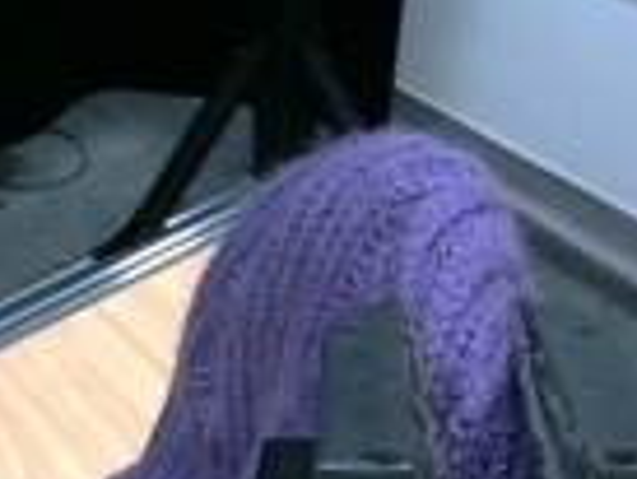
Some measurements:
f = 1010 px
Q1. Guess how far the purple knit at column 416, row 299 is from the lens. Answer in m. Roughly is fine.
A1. The purple knit at column 416, row 299 sits about 0.11 m away.

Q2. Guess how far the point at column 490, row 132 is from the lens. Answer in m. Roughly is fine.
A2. The point at column 490, row 132 sits about 1.79 m away.

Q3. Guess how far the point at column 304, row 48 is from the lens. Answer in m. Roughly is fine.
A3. The point at column 304, row 48 sits about 1.59 m away.

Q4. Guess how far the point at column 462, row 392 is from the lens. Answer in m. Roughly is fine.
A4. The point at column 462, row 392 sits about 0.10 m away.

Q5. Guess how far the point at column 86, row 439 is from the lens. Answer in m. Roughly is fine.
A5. The point at column 86, row 439 sits about 0.58 m away.

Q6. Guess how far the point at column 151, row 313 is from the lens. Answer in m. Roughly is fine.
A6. The point at column 151, row 313 sits about 0.66 m away.

